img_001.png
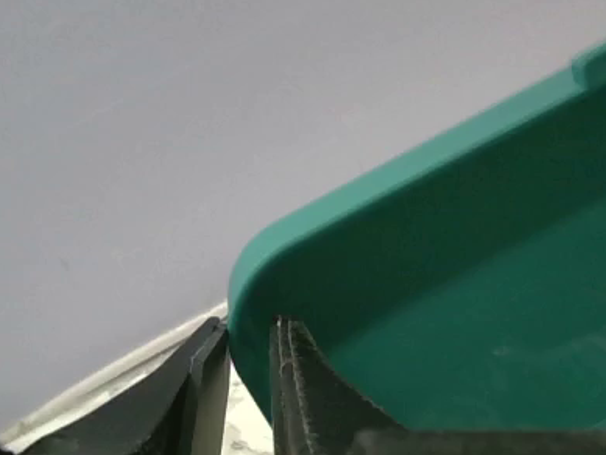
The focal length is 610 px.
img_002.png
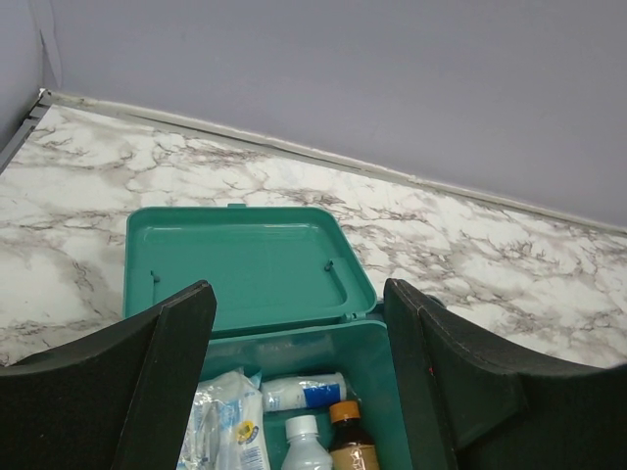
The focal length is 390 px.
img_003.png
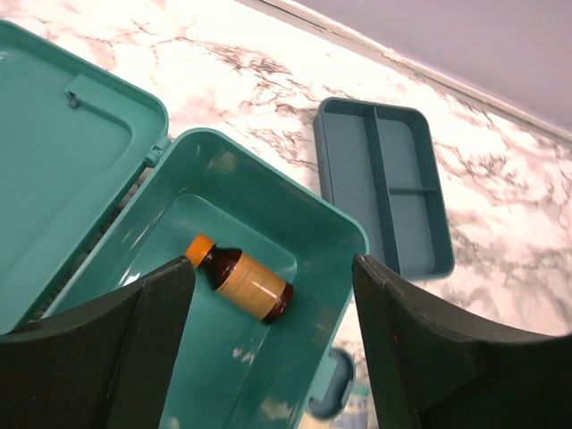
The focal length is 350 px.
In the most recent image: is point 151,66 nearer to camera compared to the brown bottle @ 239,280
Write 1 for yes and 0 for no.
0
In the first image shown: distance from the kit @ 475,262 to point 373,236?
approx. 4.4 centimeters
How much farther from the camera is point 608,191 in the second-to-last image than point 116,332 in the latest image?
64.7 centimeters
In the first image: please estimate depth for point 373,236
approx. 16.7 centimeters
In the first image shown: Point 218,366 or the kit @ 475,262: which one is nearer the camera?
point 218,366
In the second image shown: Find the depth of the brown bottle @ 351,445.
approx. 34.1 centimeters
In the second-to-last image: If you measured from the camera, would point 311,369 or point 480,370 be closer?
point 480,370
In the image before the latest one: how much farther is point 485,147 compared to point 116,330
approx. 55.6 centimeters
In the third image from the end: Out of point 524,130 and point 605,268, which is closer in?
point 524,130
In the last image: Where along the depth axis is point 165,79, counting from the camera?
approx. 36.5 centimeters
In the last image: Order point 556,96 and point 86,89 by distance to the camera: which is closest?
point 86,89
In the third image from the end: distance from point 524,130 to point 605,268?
approx. 7.1 centimeters
